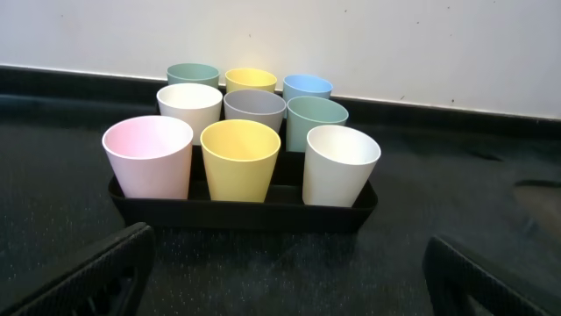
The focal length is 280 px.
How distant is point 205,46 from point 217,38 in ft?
0.085

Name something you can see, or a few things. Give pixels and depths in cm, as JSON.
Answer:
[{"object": "tray", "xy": [245, 215], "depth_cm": 28.5}, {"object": "pale wall", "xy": [395, 44], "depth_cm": 49.4}]

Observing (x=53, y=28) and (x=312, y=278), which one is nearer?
(x=312, y=278)

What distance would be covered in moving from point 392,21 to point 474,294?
502mm

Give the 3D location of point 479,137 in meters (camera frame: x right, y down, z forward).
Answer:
(0.433, -0.045, 0.597)

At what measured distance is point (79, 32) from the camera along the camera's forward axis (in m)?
0.473

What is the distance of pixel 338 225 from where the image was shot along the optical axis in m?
0.304

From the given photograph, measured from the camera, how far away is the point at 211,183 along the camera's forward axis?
28.3 cm

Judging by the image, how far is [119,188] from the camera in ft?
0.950

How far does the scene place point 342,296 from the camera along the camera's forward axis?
0.253m

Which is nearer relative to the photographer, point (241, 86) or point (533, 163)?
point (241, 86)

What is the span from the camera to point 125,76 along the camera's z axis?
1.677 feet

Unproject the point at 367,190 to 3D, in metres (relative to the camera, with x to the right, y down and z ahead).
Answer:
(0.106, 0.037, 0.325)

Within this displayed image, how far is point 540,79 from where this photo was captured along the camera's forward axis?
0.553 meters

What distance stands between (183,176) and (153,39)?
1.057ft

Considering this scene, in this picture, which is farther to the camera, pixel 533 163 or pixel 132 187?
pixel 533 163

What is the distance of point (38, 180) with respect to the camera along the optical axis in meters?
0.323

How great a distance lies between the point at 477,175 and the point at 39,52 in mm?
772
